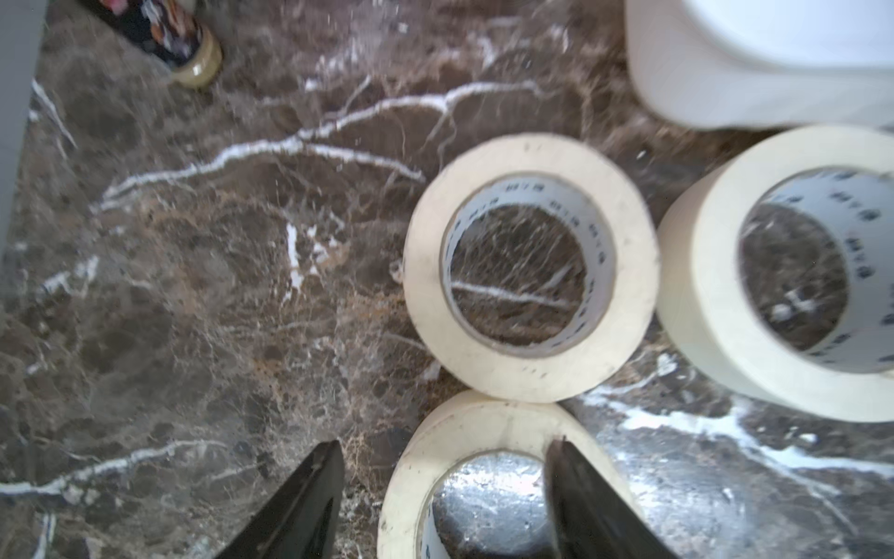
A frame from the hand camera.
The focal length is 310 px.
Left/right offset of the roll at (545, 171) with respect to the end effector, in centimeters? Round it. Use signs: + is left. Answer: -5
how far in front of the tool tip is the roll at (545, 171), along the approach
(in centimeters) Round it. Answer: 9
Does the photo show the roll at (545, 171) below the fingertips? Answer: no
